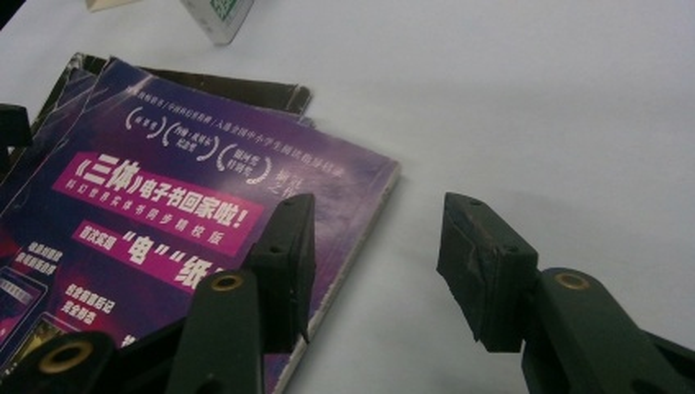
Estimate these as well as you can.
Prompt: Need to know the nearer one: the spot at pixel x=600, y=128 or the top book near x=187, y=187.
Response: Looks like the spot at pixel x=600, y=128.

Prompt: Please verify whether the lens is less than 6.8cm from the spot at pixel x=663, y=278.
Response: nope

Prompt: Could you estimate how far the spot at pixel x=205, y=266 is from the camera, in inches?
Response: 5.6in.

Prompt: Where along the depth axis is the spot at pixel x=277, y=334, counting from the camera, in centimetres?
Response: 7.3cm.

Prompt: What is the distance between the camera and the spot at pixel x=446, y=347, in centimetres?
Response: Somewhere near 11.9cm.

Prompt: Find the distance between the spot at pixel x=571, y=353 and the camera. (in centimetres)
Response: The spot at pixel x=571, y=353 sits about 5.4cm away.

